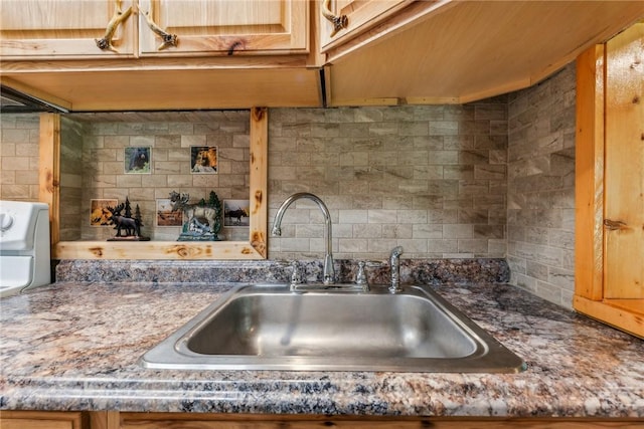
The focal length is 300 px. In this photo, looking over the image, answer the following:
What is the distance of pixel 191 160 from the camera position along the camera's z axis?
1.32 meters

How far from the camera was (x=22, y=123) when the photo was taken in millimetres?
1308

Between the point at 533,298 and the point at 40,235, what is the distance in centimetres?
179

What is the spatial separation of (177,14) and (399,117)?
0.82m

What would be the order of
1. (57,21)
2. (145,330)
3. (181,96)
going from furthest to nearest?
(181,96) > (57,21) > (145,330)

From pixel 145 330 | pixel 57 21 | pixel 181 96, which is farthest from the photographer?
pixel 181 96

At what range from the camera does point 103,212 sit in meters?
1.34

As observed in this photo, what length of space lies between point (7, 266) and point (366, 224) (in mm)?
1339

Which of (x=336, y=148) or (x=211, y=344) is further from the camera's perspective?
(x=336, y=148)

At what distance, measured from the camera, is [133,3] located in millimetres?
852

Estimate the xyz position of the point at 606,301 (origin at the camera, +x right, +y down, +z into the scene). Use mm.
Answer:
(739, 228, 785)

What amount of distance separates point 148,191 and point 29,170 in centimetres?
52

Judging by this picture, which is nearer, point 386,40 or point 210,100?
point 386,40

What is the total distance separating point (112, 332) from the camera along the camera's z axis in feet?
2.33

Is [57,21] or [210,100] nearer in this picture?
[57,21]

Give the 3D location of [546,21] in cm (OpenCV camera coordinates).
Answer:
(53, -45, 71)

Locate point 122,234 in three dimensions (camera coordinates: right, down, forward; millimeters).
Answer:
(-862, 87, 1303)

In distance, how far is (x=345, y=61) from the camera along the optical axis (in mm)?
856

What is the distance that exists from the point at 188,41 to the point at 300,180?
1.92 feet

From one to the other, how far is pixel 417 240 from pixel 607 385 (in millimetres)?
734

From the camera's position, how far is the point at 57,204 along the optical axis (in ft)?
4.08

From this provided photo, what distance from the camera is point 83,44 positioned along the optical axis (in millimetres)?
864

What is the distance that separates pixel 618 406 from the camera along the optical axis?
0.46 metres
